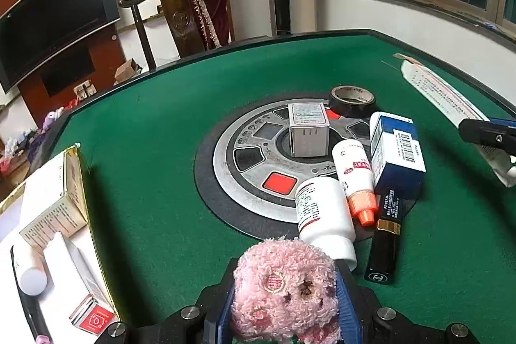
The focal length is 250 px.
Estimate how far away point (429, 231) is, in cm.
17.5
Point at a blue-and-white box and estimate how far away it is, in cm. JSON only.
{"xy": [398, 154], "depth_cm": 17.5}
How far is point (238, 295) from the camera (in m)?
0.089
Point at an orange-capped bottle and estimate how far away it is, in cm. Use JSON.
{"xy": [357, 181], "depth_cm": 17.9}
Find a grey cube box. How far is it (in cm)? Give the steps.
Pixel: (308, 128)
Edge pixels: (289, 131), (329, 128)
Apparent span = √((329 − 289)² + (131 − 128)²) = 40 px
Physical span ≈ 3.4 cm
Distance = focal length × physical span ÷ apparent span = 250 × 3.4 ÷ 40 = 21.2 cm
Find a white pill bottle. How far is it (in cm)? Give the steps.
Pixel: (323, 217)
Edge pixels: (298, 227), (352, 221)
Apparent span = √((352 − 298)² + (227 − 221)²) = 54 px
Physical span ≈ 3.3 cm
Distance = focal length × physical span ÷ apparent span = 250 × 3.3 ÷ 54 = 15.3 cm
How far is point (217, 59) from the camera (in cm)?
45.4
